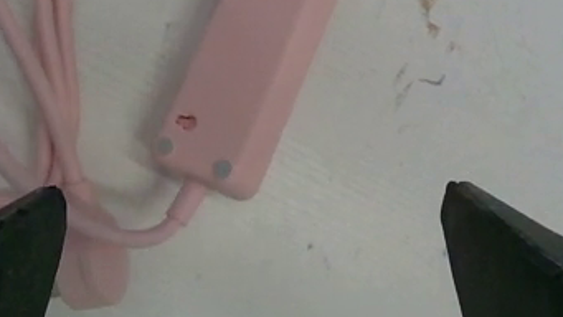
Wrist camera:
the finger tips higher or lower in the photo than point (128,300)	higher
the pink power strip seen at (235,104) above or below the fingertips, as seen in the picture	above
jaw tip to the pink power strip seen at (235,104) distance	12 cm
